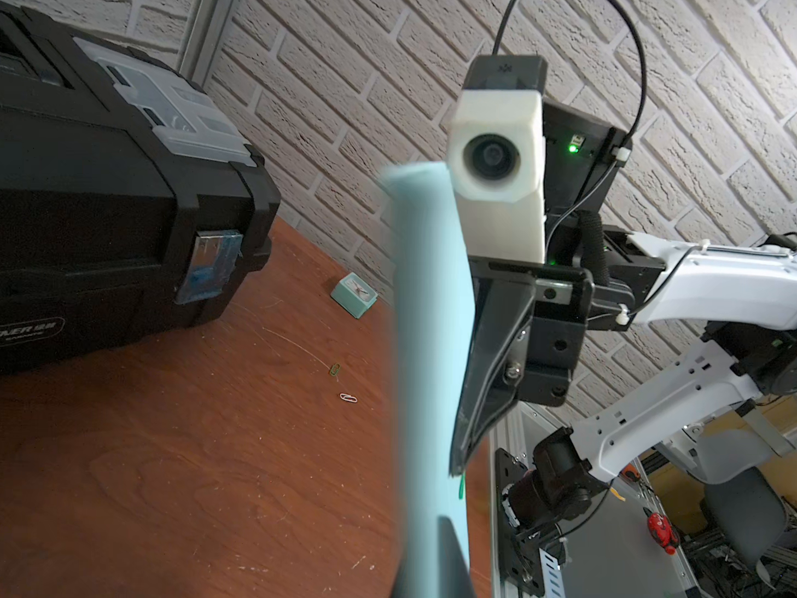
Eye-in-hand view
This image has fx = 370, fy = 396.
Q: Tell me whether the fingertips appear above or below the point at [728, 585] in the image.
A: Above
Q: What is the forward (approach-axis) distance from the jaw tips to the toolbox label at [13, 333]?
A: Around 15.3 cm
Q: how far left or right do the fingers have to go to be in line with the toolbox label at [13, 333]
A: Left: 28.0 cm
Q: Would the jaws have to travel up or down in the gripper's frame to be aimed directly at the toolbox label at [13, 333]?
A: Down
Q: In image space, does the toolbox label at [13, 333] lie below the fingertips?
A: No
